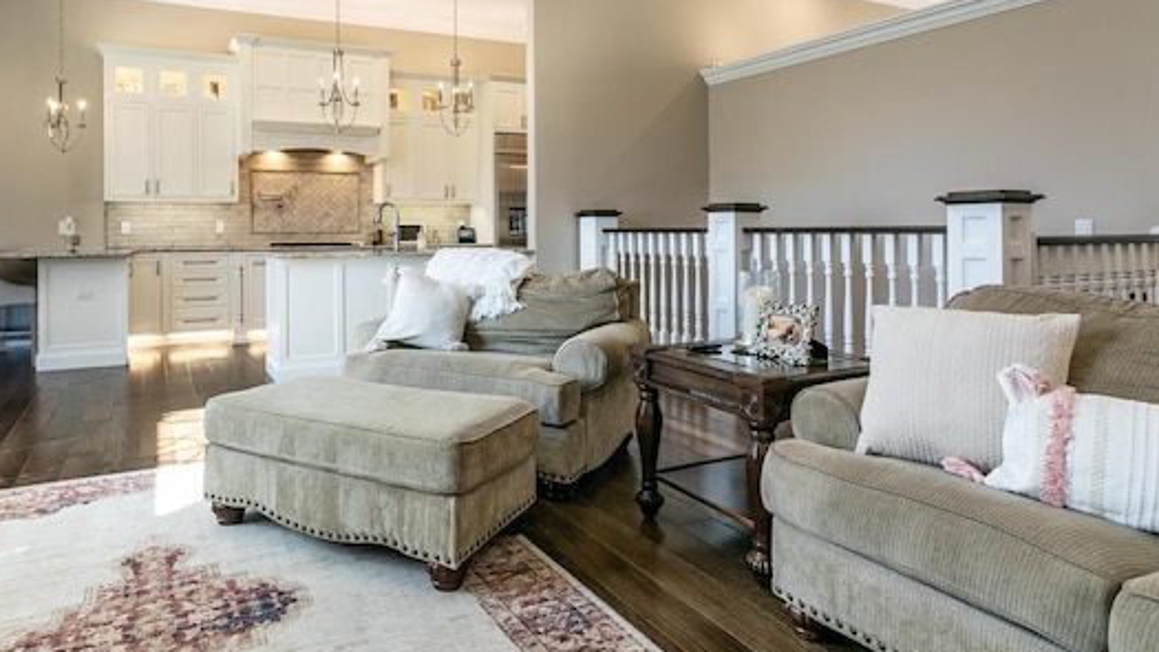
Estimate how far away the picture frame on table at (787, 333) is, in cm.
235.0
